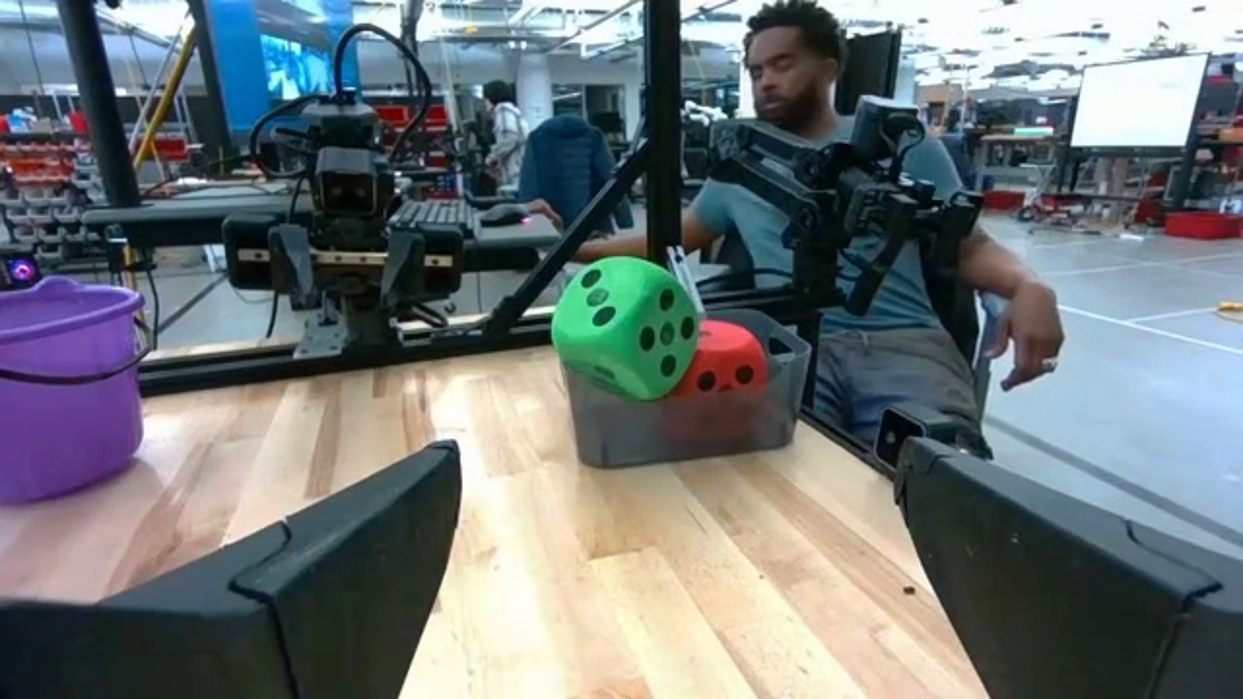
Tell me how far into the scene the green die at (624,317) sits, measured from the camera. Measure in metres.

Roughly 0.420 m.

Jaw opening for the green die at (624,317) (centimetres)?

The green die at (624,317): about 10.6 cm.

